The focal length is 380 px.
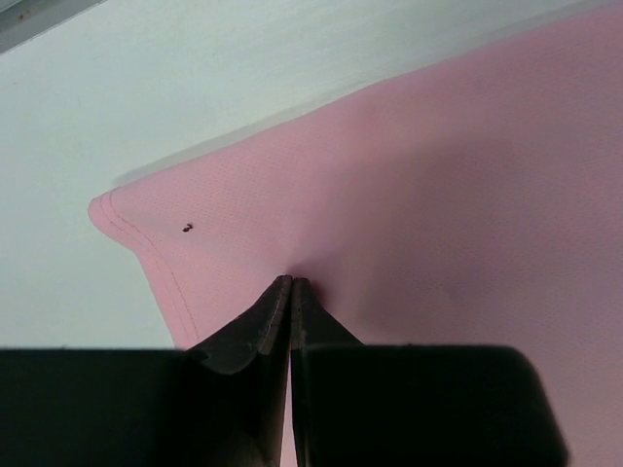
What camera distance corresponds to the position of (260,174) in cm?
13.8

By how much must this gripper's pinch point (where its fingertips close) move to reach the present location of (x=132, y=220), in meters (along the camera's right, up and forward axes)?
(-0.068, 0.025, 0.010)

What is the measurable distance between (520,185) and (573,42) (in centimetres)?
4.0

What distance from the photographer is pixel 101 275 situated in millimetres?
187

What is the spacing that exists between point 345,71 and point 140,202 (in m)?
0.095

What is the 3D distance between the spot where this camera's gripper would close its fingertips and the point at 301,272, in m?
0.007

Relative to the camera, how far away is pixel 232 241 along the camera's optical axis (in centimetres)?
14.8

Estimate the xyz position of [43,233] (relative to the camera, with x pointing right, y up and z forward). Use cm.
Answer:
(-13.7, 0.3, 19.6)

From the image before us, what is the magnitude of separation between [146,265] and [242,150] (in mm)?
73

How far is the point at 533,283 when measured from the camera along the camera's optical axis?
122 mm

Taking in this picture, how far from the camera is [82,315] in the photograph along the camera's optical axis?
0.666 ft

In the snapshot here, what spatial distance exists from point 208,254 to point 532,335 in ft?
0.398

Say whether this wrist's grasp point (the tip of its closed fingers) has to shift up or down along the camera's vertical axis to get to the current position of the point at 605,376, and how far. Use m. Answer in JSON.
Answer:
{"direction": "down", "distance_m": 0.026}

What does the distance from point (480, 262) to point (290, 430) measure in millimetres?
91

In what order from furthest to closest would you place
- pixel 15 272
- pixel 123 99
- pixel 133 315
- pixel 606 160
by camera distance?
pixel 15 272 > pixel 133 315 > pixel 123 99 > pixel 606 160

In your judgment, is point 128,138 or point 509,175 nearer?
point 509,175

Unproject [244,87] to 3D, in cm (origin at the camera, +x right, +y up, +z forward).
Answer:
(-2.2, 5.3, 13.2)

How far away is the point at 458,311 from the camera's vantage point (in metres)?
0.132

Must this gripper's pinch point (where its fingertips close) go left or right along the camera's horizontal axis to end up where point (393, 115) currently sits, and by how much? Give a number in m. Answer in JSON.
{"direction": "right", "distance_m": 0.033}

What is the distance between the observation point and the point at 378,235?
13.3 cm

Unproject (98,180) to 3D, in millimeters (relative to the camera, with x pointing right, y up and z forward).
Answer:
(-94, 27, 170)

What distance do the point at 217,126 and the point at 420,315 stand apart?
10.1 centimetres

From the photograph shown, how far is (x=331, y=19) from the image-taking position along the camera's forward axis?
0.115 m

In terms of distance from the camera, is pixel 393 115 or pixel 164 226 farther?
pixel 164 226

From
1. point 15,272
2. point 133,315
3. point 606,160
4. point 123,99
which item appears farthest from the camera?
point 15,272

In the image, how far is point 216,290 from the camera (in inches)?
6.35

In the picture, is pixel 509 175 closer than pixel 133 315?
Yes
